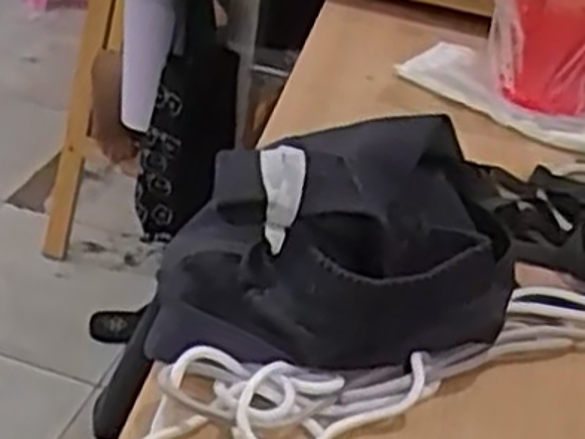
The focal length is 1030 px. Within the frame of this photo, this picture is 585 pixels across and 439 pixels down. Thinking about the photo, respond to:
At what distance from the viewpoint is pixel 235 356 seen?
1.807ft

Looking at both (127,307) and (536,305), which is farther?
(127,307)

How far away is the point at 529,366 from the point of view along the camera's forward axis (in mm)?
604

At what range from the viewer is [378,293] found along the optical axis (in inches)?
21.64

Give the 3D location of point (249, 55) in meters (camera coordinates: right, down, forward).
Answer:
(-0.058, -0.218, 1.384)

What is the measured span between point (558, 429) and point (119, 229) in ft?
5.159

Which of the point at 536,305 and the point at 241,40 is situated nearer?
the point at 536,305

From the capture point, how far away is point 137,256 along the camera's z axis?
1969 millimetres

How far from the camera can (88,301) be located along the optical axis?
183.3cm

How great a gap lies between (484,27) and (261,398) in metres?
0.597

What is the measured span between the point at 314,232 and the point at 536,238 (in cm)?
21.2

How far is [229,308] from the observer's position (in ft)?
1.881

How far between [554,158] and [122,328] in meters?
1.097

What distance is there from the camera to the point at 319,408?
0.544 meters

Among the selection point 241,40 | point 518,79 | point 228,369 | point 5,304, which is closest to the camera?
point 228,369

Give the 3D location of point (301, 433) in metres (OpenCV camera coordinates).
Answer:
(0.005, 0.111, 0.533)

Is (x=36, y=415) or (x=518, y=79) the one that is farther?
(x=36, y=415)

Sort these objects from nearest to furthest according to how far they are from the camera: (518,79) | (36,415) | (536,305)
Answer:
(536,305)
(518,79)
(36,415)

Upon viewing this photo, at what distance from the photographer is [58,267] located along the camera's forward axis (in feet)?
6.276

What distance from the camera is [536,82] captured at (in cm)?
90.8

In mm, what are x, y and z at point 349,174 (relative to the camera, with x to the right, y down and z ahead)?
(31, -24, 572)

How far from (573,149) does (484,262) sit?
0.294 metres

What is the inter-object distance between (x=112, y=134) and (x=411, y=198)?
3.951 feet
